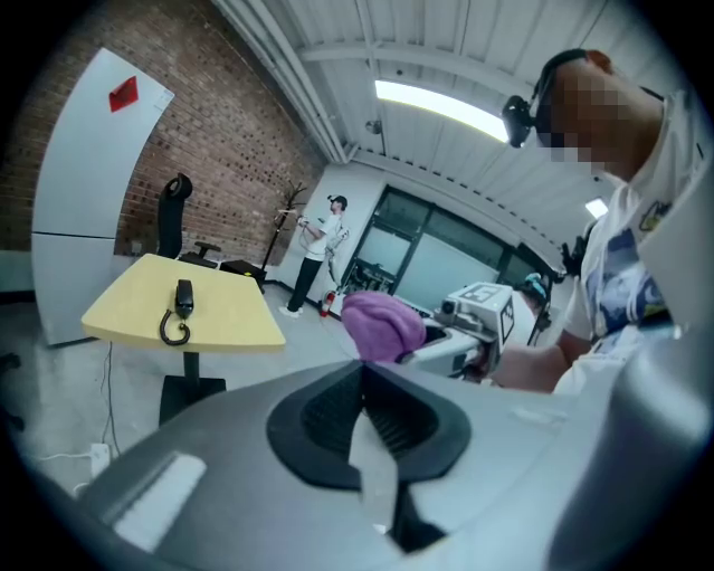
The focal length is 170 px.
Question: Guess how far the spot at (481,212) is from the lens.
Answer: The estimated depth of the spot at (481,212) from the camera is 212.1 centimetres.

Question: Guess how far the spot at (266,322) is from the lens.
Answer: The estimated depth of the spot at (266,322) from the camera is 58.5 centimetres.

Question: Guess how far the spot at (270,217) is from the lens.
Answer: The estimated depth of the spot at (270,217) from the camera is 221.9 centimetres.

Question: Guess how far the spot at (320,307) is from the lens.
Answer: The estimated depth of the spot at (320,307) from the camera is 282.7 centimetres.

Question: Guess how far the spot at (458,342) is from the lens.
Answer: The estimated depth of the spot at (458,342) from the camera is 16.5 centimetres.

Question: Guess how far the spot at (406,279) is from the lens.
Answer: The estimated depth of the spot at (406,279) from the camera is 284.2 centimetres.

